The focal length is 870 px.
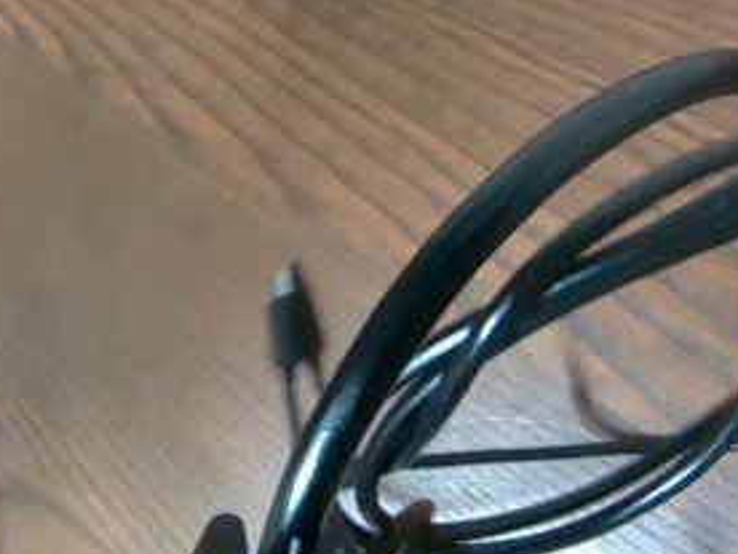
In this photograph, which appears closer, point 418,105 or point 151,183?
point 418,105

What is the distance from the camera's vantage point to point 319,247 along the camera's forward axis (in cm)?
35.2

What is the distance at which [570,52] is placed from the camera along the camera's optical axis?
12.19 inches

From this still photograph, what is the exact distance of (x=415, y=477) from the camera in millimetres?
320

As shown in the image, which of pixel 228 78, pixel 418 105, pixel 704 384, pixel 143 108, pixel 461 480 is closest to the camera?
pixel 704 384

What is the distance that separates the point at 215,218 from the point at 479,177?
0.124 metres

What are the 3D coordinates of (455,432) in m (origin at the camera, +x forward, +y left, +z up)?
(0.315, -0.029, -0.055)

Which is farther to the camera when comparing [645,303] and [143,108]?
[143,108]

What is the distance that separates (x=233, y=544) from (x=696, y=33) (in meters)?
0.259

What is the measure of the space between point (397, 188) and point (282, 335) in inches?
3.01

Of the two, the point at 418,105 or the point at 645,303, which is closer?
the point at 645,303

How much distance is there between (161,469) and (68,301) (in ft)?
0.342

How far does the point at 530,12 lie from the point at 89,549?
0.304 metres

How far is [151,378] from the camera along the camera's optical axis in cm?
39.1

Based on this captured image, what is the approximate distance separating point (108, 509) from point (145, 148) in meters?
0.173

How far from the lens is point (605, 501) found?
0.287 meters

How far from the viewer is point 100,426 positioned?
404mm

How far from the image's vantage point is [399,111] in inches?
13.43

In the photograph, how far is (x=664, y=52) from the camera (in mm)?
294

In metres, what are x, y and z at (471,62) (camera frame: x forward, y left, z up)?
(0.327, -0.036, 0.079)

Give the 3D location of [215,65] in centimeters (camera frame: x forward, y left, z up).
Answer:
(39.1, 7.1, 9.7)

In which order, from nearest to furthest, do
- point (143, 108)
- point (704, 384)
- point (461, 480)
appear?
point (704, 384) < point (461, 480) < point (143, 108)

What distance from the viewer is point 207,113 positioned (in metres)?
0.391
